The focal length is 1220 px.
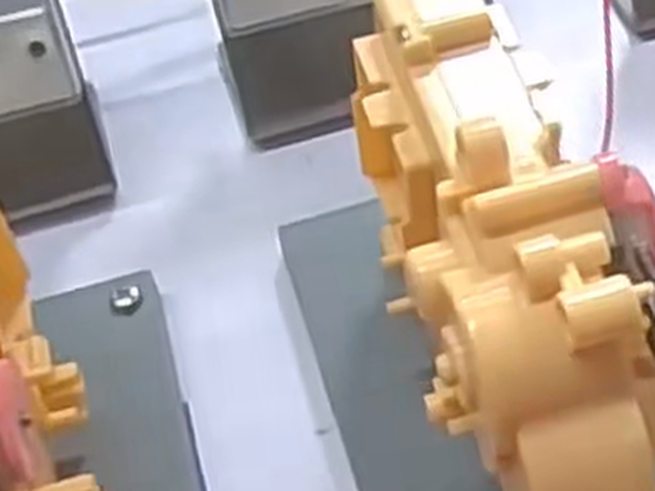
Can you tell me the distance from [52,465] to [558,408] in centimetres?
11.0

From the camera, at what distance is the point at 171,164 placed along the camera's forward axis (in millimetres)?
297

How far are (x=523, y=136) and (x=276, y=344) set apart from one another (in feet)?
0.299

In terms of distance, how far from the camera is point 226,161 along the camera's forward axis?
0.296 metres

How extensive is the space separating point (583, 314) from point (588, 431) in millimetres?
19

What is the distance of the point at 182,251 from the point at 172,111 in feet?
0.142

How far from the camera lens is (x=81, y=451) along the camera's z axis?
0.800 feet

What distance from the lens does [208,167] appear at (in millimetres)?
295

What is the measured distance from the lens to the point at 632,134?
28.9 cm

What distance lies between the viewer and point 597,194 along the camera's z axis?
0.177 meters

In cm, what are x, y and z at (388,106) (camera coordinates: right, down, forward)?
(1.0, -2.4, 20.8)

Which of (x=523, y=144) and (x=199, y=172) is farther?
(x=199, y=172)

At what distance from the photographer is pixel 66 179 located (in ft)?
0.927

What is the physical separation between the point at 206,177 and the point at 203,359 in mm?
50

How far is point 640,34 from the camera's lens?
11.96 inches

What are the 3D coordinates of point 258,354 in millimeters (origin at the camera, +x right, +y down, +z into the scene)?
(-14, 23, 263)

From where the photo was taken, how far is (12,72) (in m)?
0.265

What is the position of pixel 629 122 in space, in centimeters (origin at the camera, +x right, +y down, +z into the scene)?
(7.4, -3.0, 29.1)
